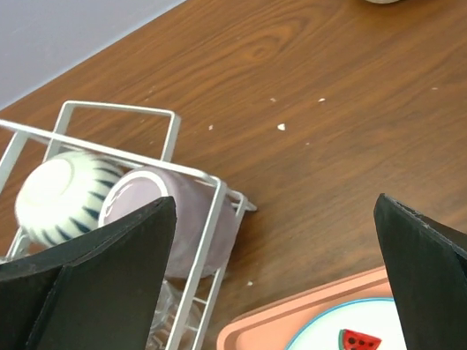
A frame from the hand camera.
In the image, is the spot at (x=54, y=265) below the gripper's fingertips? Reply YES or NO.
YES.
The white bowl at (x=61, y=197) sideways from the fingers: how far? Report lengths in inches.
Seen from the wrist camera, the white bowl at (x=61, y=197) is offset from the fingertips by 8.1 inches to the left.
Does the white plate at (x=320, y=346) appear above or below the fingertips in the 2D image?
In the 2D image, the white plate at (x=320, y=346) is below the fingertips.
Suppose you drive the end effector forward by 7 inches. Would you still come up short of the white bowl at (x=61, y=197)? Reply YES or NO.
NO
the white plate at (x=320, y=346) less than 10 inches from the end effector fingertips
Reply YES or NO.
YES
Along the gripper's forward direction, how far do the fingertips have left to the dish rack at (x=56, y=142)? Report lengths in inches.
The forward offset of the dish rack from the gripper's fingertips along the gripper's axis is 6.8 inches.
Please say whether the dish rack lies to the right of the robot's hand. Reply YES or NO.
NO
